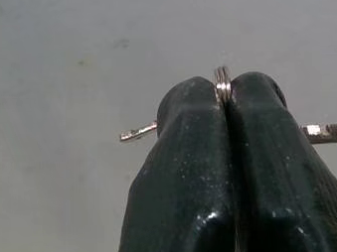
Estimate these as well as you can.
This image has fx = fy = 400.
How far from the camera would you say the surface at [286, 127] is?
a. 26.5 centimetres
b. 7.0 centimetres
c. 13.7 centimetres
b
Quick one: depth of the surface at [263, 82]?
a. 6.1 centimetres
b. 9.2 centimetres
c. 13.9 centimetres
b
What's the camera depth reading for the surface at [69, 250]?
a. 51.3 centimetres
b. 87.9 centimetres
b
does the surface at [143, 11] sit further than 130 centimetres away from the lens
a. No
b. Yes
a
